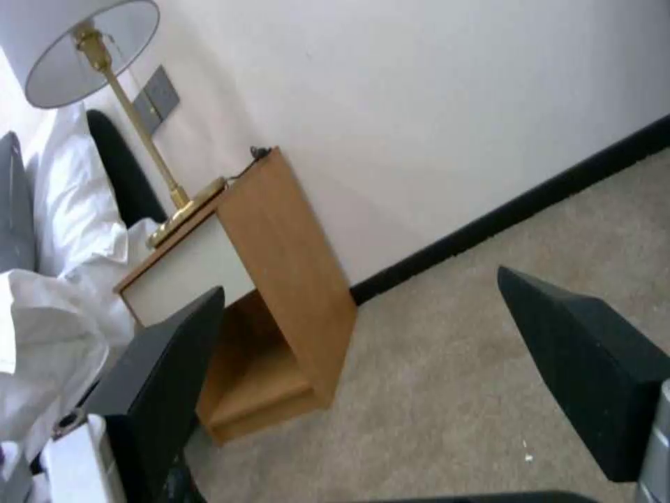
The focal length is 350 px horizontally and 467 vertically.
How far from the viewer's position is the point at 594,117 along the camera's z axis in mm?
743

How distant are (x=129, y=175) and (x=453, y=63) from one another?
3.285ft

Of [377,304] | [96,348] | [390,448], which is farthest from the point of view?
[377,304]

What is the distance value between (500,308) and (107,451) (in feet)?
2.386

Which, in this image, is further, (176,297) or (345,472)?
(176,297)

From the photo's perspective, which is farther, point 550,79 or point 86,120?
point 86,120

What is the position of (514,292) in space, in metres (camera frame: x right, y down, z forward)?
(0.062, 0.012, 0.119)

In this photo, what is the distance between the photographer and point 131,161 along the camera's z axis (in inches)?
44.02

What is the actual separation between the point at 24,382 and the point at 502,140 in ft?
3.552

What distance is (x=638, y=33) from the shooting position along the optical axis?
674mm

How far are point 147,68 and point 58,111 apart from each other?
0.906 ft

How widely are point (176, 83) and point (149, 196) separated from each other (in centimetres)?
31.7

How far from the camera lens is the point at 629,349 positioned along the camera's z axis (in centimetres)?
7.8

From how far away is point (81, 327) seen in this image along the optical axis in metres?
0.748

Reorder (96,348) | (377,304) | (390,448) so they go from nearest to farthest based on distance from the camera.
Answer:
(390,448) → (96,348) → (377,304)

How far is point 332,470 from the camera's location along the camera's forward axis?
2.160ft

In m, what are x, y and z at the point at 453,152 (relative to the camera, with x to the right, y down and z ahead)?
(0.291, -0.175, 0.848)

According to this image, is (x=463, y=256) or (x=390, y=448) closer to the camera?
(x=390, y=448)

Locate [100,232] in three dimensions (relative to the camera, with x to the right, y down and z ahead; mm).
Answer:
(-679, -33, 990)

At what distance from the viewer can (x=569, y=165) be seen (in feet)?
2.585

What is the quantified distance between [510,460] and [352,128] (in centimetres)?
65.1

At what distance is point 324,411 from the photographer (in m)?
0.807

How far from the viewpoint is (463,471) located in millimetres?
501
